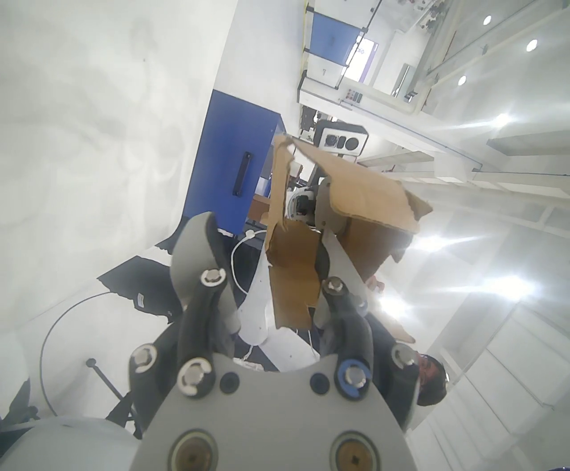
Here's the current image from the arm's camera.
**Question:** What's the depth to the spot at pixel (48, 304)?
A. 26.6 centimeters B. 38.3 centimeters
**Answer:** A

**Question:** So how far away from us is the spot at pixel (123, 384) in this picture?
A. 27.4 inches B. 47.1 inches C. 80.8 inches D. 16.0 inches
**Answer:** C

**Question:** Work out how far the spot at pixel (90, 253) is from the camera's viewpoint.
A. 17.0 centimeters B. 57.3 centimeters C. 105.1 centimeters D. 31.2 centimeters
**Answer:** D

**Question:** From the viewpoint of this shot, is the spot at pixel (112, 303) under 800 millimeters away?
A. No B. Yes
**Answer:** A

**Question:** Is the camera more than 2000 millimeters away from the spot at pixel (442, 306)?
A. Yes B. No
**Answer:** A

